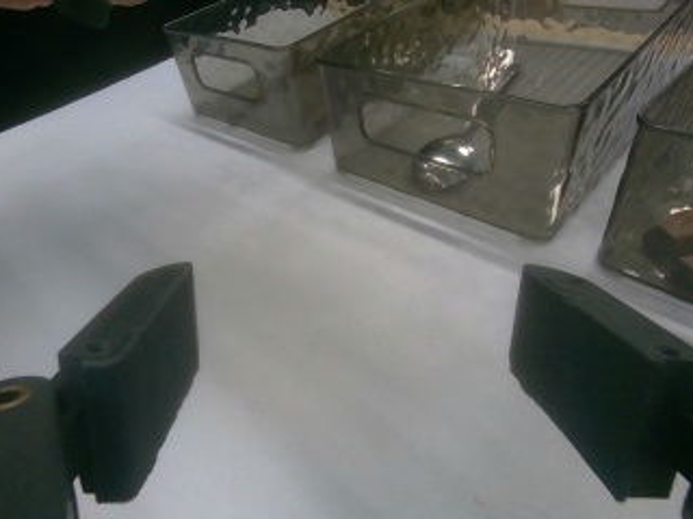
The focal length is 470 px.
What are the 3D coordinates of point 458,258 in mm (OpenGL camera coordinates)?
(58, 1, -254)

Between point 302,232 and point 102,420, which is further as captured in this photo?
point 302,232

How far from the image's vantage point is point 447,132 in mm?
285

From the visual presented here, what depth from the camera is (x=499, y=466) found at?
0.176m

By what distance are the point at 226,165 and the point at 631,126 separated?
0.869 ft

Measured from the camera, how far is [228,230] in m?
0.294

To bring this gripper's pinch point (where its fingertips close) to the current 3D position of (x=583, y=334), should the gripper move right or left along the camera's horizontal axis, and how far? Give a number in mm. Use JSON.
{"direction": "right", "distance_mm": 40}

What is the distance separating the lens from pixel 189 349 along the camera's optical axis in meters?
0.093

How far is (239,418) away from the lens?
0.199 m

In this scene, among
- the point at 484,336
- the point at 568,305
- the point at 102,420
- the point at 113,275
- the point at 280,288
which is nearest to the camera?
the point at 102,420

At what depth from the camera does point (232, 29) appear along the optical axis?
0.433 m

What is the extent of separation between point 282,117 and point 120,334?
11.80 inches

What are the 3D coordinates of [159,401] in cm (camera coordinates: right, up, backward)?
(-3.2, -2.4, -7.7)

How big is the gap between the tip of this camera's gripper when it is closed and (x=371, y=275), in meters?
0.140

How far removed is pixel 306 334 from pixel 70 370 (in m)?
0.167

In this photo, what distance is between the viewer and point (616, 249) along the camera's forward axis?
0.227 m

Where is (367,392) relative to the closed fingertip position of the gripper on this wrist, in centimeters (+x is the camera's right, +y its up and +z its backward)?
(0.8, -5.1, -9.0)

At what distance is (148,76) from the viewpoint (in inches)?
20.05

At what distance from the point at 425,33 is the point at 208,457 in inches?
12.59

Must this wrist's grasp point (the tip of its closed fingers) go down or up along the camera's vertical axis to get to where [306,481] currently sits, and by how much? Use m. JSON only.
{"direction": "down", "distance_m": 0.078}

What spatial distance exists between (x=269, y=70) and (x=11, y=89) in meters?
0.858

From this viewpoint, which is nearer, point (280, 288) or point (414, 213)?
point (280, 288)

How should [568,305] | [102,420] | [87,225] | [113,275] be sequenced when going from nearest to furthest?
[102,420] < [568,305] < [113,275] < [87,225]

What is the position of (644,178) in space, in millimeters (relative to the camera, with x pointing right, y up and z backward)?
(119, 33, -197)

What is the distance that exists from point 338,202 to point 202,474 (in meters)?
0.178

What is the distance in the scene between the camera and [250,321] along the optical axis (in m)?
0.238
